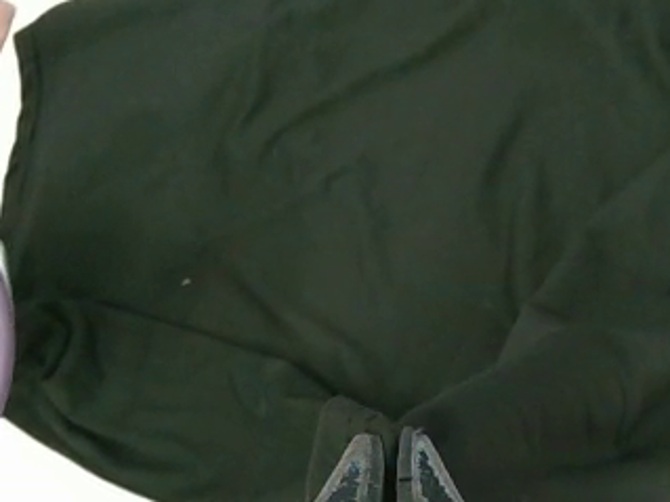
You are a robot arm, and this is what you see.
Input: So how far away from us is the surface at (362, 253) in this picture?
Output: Approximately 49.3 centimetres.
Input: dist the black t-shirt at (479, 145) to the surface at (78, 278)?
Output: Approximately 28.1 centimetres.
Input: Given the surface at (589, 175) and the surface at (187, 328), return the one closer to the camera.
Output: The surface at (589, 175).
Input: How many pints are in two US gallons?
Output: 16 pints
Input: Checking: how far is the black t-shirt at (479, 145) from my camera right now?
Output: Approximately 48.8 centimetres.
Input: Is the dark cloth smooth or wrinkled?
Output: Wrinkled, with loose folds
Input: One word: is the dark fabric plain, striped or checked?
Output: Plain
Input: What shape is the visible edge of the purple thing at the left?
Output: Curved, rounded outward
